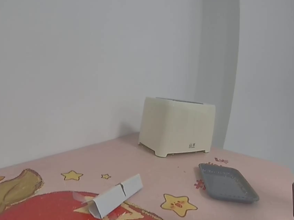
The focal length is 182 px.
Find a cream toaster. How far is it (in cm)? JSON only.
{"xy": [175, 126], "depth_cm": 48.7}
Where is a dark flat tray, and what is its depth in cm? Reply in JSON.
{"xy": [227, 192], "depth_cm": 31.5}
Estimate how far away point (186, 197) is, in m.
0.304
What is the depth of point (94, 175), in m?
0.361
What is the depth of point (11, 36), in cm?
29.0
